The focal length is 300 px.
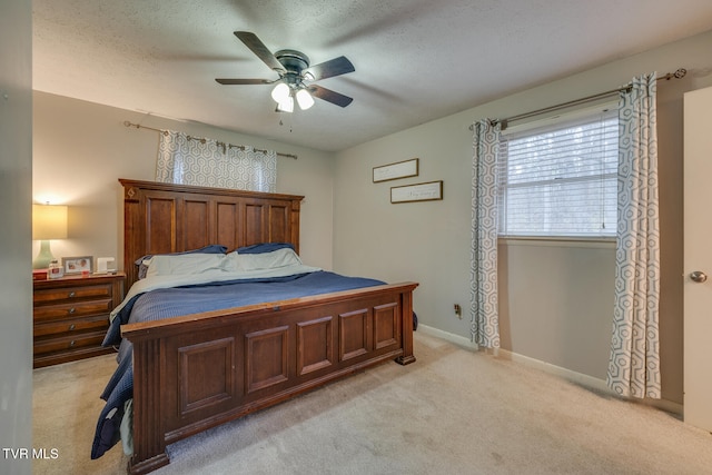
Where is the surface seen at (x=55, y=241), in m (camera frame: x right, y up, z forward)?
(-2.97, -0.04, 2.93)

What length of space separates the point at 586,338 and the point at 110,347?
4.29 m

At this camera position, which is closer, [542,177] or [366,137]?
[542,177]

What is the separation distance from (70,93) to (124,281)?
75.1 inches

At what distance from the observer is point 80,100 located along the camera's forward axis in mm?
2996

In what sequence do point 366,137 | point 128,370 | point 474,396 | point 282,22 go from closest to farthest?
point 128,370, point 282,22, point 474,396, point 366,137

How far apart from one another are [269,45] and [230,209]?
2245 millimetres

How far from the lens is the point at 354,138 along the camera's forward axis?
418cm

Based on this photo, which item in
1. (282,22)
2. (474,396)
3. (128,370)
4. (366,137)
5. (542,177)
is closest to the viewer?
(128,370)

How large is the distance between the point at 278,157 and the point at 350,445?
146 inches

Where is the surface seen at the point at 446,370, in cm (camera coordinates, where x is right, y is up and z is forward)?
(79, -116, 258)

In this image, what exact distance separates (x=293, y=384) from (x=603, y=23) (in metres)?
3.05

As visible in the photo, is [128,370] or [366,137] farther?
[366,137]

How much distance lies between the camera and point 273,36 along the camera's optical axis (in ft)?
6.45

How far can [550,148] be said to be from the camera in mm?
2619

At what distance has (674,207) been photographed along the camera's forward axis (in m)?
2.02

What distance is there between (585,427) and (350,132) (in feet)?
11.9

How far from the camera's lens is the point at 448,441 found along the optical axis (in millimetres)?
1725

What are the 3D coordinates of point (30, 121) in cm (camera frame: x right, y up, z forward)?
(-89, 32, 81)

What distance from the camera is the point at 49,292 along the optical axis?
2.59m

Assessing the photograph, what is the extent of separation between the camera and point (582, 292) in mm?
2412

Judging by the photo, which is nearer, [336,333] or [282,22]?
[282,22]

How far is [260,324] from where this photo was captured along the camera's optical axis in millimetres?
1884
